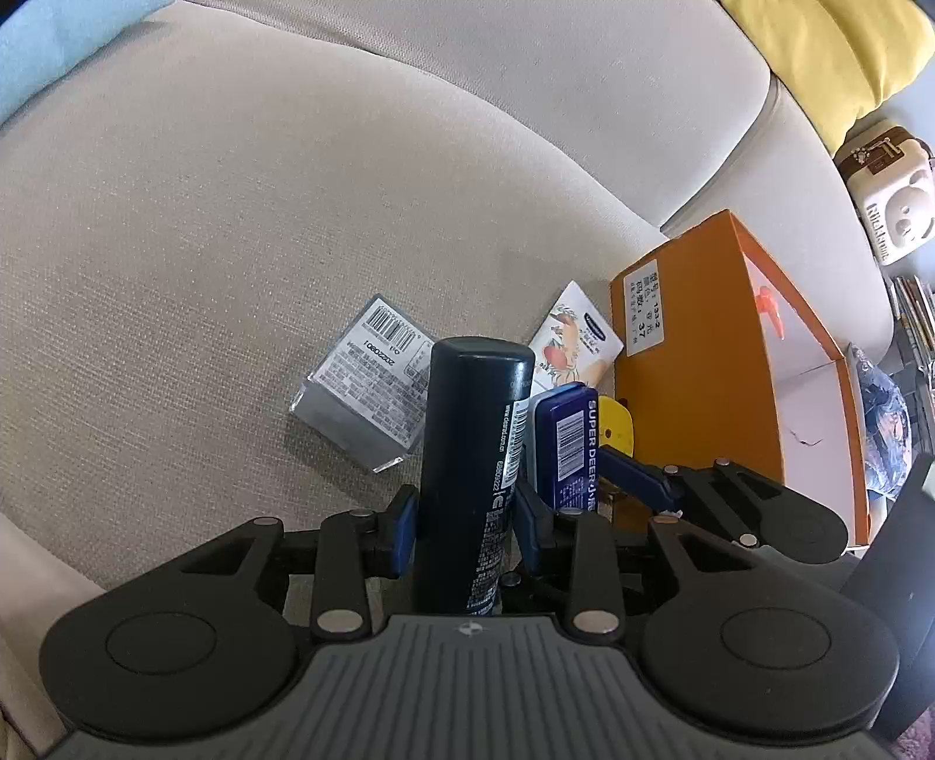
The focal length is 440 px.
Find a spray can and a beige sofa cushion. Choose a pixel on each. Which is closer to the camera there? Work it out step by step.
Spray can: at (475, 444), depth ~ 11.4 cm
Beige sofa cushion: at (234, 234), depth ~ 16.7 cm
Depths: 11.4 < 16.7
Closer to the camera: spray can
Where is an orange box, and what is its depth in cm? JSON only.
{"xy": [695, 375], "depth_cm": 22.3}
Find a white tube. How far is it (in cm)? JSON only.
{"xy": [575, 344], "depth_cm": 23.8}
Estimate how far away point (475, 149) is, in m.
0.287
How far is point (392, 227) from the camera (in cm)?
21.8
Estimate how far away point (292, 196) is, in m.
0.189
